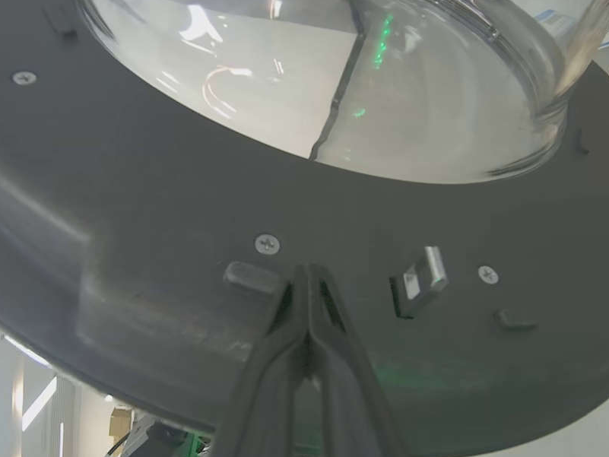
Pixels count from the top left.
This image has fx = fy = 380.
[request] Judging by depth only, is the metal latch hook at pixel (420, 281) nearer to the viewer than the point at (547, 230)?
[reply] yep
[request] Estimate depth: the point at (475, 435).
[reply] about 10.4 cm
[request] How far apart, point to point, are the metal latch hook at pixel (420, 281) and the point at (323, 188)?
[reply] about 4.1 cm
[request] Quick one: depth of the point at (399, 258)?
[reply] about 11.7 cm
